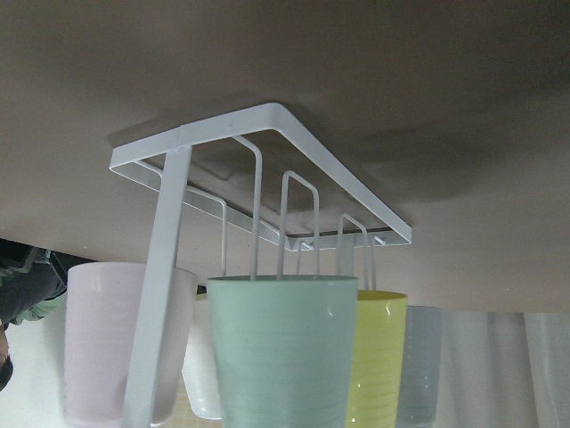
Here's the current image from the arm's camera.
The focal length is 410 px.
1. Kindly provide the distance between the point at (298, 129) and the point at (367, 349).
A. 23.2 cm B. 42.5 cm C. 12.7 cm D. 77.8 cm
C.
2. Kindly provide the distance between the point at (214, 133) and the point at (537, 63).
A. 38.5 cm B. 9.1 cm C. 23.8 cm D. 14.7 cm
D.
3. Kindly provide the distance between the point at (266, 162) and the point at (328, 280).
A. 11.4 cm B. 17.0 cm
A.
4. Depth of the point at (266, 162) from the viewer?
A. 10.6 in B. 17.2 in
A.
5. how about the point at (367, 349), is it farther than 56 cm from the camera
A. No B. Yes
A.
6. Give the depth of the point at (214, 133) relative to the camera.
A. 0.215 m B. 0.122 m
A.
